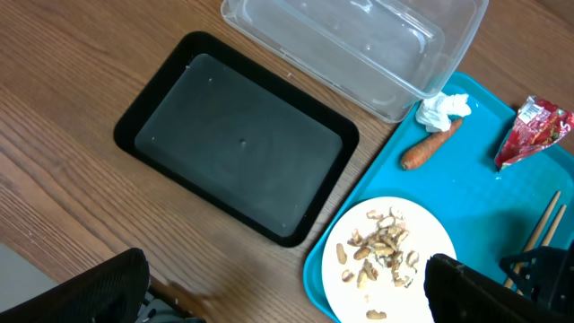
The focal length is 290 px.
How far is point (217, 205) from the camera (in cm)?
38.1
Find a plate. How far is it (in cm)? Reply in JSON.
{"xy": [404, 301], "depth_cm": 38.3}
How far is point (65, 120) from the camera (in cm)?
37.5
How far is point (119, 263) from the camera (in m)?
0.08
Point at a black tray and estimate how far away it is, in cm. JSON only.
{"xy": [220, 125], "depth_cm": 39.9}
